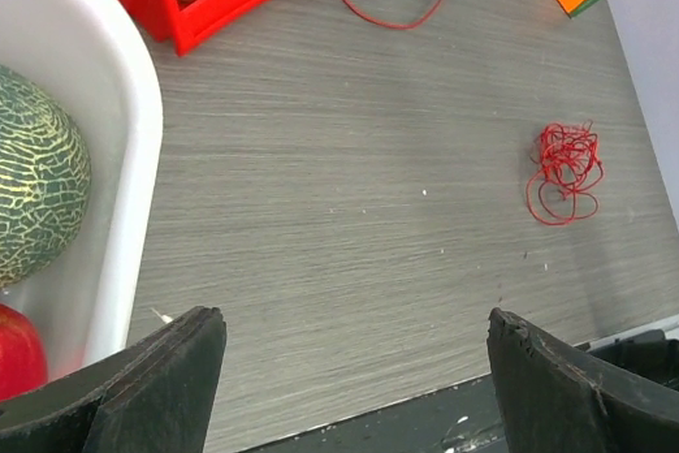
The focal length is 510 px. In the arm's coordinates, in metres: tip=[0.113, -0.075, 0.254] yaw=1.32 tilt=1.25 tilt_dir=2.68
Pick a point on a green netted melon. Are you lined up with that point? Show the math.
Green netted melon: at (20, 163)
Spot straight below the gripper: (168, 376)
Gap right in the picture ≈ -0.099 m
Gap up in the picture ≈ 0.080 m
Picture right, in the arm's axes = (cos(yaw), sin(yaw)) = (cos(1.32), sin(1.32)) = (0.248, 0.969)
Picture up, in the arm's axes = (-sin(yaw), cos(yaw)) = (-0.969, 0.248)
Move = gap right × picture right + gap up × picture up = -0.099 × (0.248, 0.969) + 0.080 × (-0.969, 0.248) = (-0.102, -0.076) m
Target = tip + move = (0.113, -0.075) + (-0.102, -0.076) = (0.011, -0.151) m
Distance to move = √((-0.102)² + (-0.076)²) = 0.127 m
Lined up (within 0.02 m)? 0.127 ≥ 0.02, so no
